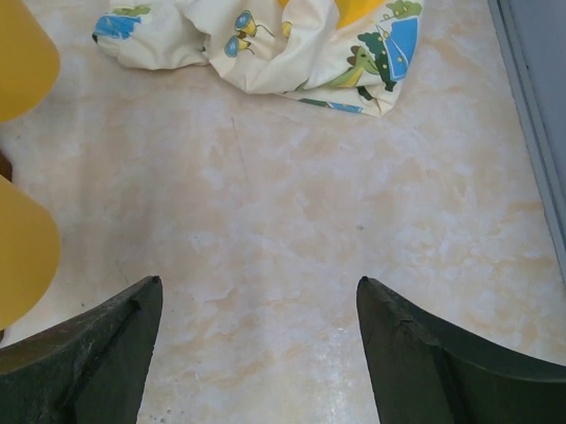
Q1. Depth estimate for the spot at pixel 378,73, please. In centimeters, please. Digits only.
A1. 36

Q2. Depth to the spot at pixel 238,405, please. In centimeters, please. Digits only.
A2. 30

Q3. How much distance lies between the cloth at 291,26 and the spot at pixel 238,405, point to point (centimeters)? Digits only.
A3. 30

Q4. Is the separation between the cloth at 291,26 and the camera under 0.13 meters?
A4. No

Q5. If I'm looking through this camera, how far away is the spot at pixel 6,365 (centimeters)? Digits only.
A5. 7

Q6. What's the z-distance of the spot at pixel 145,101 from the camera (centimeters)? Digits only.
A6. 38

